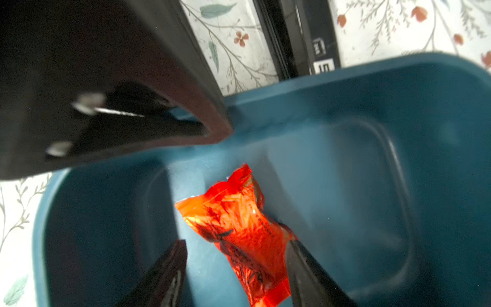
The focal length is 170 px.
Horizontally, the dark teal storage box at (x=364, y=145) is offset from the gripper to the right.
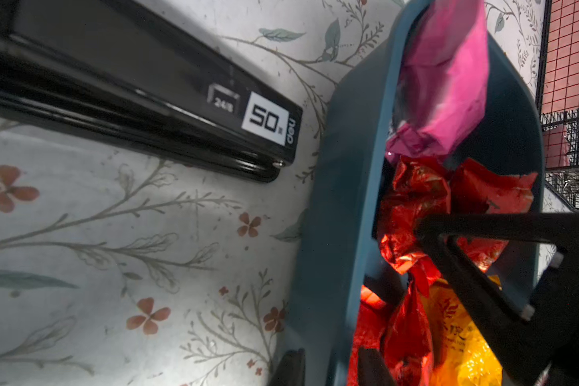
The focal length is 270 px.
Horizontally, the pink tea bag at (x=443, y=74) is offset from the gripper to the right.
